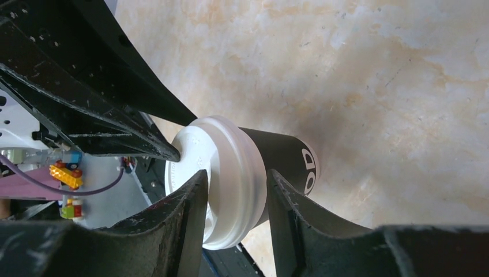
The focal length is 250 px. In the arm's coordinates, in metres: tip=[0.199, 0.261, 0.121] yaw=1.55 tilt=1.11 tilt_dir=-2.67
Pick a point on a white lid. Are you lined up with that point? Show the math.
White lid: at (218, 149)
Spot straight below the gripper: (238, 174)
Gap right in the picture ~ -0.009 m
Gap up in the picture ~ 0.015 m
Picture right, in the arm's axes = (cos(yaw), sin(yaw)) = (cos(1.55), sin(1.55)) = (0.021, 1.000)
Picture up, in the arm's axes = (-sin(yaw), cos(yaw)) = (-1.000, 0.021)
Move = gap right * picture right + gap up * picture up = -0.009 * (0.021, 1.000) + 0.015 * (-1.000, 0.021) = (-0.015, -0.009) m
Goal = tip + move = (0.199, 0.261) + (-0.015, -0.009) = (0.184, 0.252) m
Distance to move = sqrt((-0.015)**2 + (-0.009)**2) = 0.017 m
Lined up (within 0.02 m)? 0.017 < 0.02, so yes
